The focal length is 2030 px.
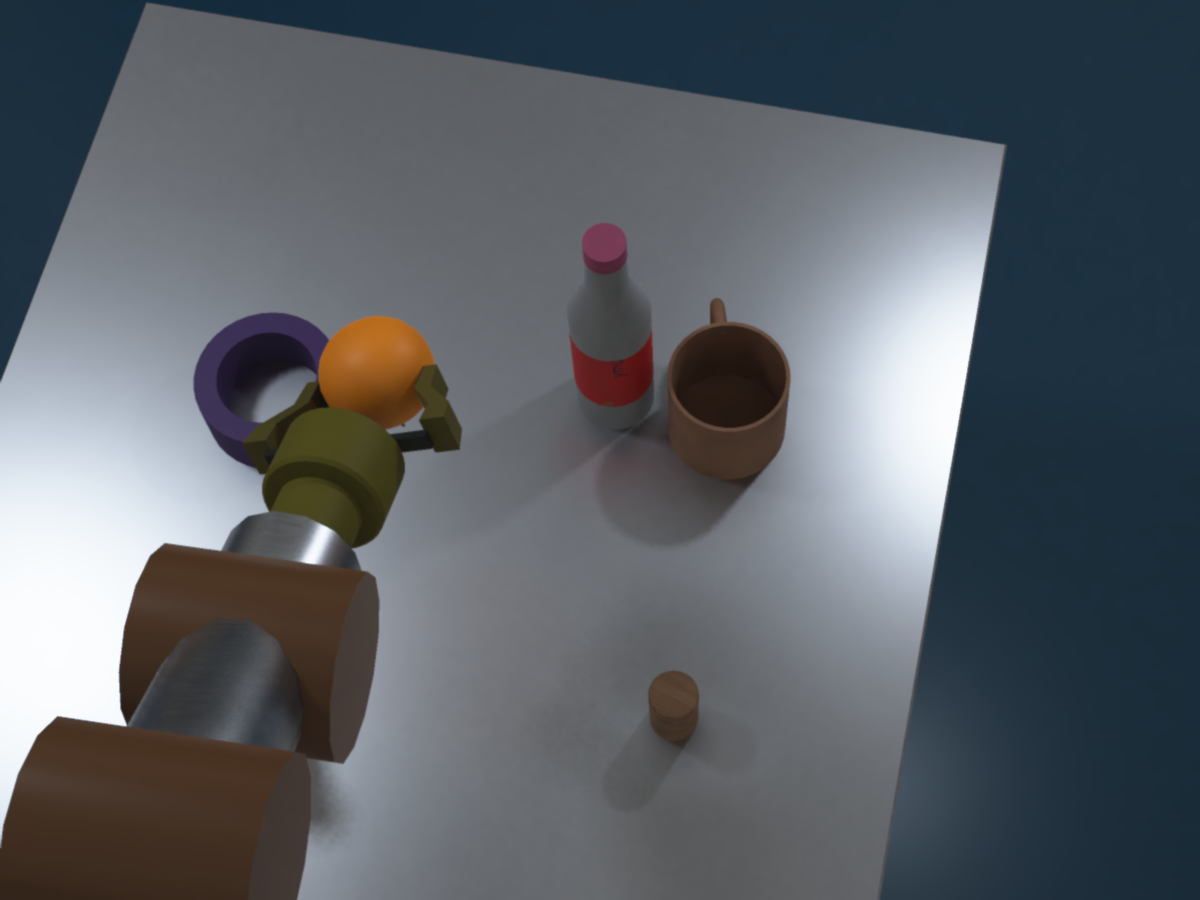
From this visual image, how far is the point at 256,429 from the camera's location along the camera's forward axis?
125.5cm

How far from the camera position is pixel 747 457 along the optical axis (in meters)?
1.50

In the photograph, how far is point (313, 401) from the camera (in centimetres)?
126.8

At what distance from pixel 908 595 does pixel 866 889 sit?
21.9 centimetres

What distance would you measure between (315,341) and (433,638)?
0.24 m

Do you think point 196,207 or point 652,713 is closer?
point 652,713

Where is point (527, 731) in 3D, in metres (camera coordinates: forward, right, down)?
(1.456, -0.052, 0.202)

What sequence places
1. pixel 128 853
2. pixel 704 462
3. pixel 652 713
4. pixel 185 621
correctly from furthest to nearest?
1. pixel 704 462
2. pixel 652 713
3. pixel 185 621
4. pixel 128 853

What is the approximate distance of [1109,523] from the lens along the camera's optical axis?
233.7cm

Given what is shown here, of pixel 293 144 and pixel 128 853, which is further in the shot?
pixel 293 144

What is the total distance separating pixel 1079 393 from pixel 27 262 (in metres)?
1.30

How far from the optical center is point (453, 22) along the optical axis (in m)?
2.67

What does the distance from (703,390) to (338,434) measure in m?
0.45

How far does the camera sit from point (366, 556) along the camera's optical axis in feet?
4.98

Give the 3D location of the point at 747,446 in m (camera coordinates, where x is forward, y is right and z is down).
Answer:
(1.482, 0.108, -0.003)

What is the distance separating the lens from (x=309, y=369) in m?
1.58

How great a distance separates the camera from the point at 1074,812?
7.214ft
